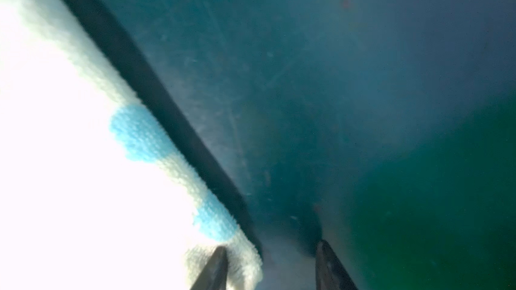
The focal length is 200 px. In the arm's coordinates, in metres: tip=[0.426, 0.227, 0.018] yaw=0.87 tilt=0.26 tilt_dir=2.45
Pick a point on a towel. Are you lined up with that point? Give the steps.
Towel: pixel (101, 224)
Going straight down, the gripper lands at: (260, 254)
Offset right in the picture ≈ -0.068 m
Offset up in the picture ≈ 0.017 m
Picture right, in the arm's axes = (cos(yaw), sin(yaw)) = (cos(0.87), sin(0.87)) = (0.645, 0.764)
Picture up, in the arm's axes = (-sin(yaw), cos(yaw)) = (-0.764, 0.645)
Move = offset right × picture right + offset up × picture up = -0.068 × (0.645, 0.764) + 0.017 × (-0.764, 0.645) = (-0.057, -0.041) m
New position = tip + move = (0.426, 0.227) + (-0.057, -0.041) = (0.369, 0.186) m
Length of the move = √((-0.057)² + (-0.041)²) = 0.070 m
Lined up (within 0.02 m)? 0.070 ≥ 0.02, so no
